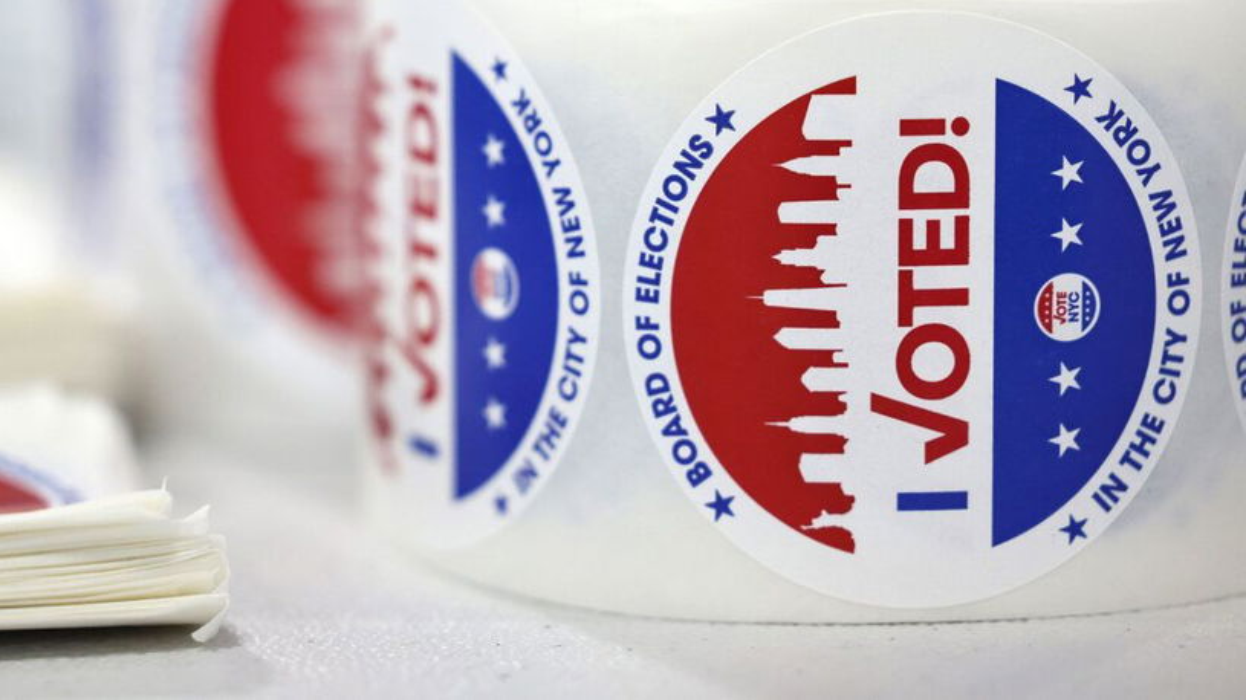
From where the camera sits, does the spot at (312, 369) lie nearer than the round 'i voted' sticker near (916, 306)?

No

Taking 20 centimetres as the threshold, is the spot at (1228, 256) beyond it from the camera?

Yes

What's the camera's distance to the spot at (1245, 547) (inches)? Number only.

13.6

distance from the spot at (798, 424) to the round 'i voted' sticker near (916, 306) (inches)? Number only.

0.6

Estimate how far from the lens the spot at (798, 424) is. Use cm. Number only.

33.6

